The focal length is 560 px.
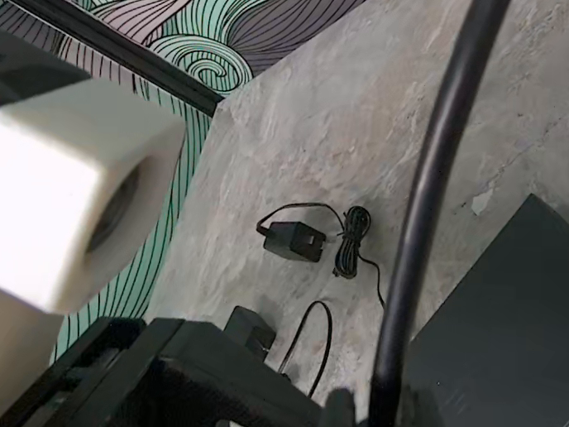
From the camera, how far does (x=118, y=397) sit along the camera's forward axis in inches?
5.93

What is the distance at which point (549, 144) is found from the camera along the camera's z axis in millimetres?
356

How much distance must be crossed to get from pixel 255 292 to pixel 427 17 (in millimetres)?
316

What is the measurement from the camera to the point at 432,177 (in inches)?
3.20

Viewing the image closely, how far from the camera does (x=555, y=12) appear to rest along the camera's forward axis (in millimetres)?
390

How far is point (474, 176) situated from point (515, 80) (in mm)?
78

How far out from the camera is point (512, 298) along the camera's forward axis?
315 mm

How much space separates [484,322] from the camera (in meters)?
0.326

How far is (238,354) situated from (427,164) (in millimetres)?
102

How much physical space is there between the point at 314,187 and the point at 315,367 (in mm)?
176

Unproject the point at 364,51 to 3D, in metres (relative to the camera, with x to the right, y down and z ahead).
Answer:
(0.094, -0.173, 0.610)

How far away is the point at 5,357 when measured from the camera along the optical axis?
12.9 cm

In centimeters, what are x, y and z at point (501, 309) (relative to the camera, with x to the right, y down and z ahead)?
(12.6, 5.0, 31.9)

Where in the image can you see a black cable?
[463,42]

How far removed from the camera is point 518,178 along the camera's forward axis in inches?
14.54

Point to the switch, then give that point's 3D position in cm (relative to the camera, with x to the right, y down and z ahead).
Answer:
[533,350], at (13.3, 6.6, 29.4)
